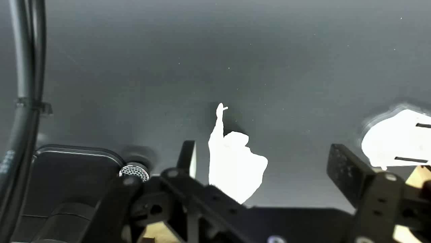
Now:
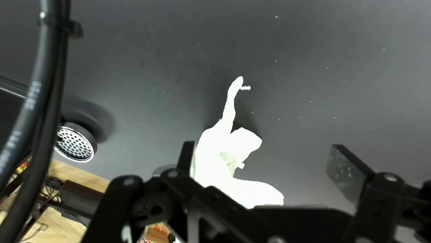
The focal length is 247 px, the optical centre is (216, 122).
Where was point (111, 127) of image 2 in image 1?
[156, 158]
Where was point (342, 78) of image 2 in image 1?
[276, 87]
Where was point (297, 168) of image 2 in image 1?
[277, 147]
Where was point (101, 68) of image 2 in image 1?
[143, 123]
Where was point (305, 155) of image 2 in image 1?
[277, 137]
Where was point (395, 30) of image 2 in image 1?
[289, 56]
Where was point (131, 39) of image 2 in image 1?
[157, 102]
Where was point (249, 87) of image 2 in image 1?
[227, 107]
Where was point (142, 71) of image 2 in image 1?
[167, 118]
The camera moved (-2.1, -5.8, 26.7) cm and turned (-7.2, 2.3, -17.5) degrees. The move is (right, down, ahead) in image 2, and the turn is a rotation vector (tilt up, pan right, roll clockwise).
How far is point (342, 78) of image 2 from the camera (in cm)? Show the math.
In image 1: (276, 87)
Lens distortion: small
Corrected for the turn = (276, 87) rotated by (7.2, -2.3, 17.5) degrees = (279, 74)
Parallax in x = 279 − 342 = -63 px
Pixels from centre = 279 − 216 = 63 px
Depth = (focal length × move right − pixels from centre × move ahead) ÷ parallax = (247 × (-2.1) − 63 × 26.7) ÷ (-63) = (-518.7 − 1682.1) ÷ (-63) = -2200.8 ÷ (-63) = 34.9 cm
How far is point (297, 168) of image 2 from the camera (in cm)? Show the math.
In image 1: (277, 147)
Lens distortion: small
Corrected for the turn = (277, 147) rotated by (7.2, -2.3, 17.5) degrees = (261, 132)
Parallax in x = 261 − 297 = -36 px
Pixels from centre = 261 − 216 = 45 px
Depth = (focal length × move right − pixels from centre × move ahead) ÷ parallax = (247 × (-2.1) − 45 × 26.7) ÷ (-36) = (-518.7 − 1201.5) ÷ (-36) = -1720.2 ÷ (-36) = 47.8 cm
